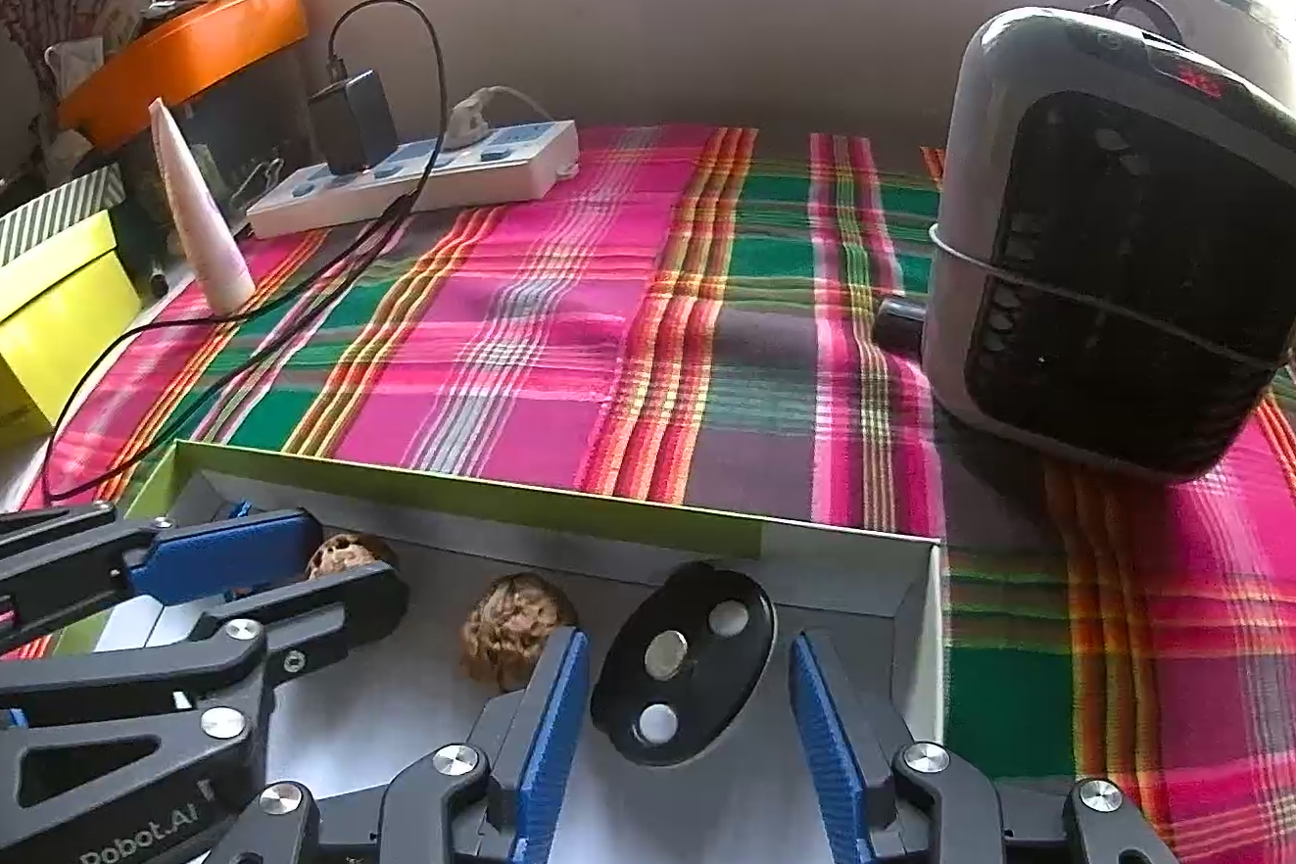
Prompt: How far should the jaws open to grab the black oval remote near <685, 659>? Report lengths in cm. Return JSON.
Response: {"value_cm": 4.6}

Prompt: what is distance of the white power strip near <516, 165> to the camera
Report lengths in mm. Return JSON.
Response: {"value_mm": 289}

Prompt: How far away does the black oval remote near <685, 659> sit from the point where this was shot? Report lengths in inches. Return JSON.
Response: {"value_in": 4.5}

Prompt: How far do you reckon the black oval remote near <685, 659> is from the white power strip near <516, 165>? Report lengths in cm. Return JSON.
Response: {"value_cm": 29.1}

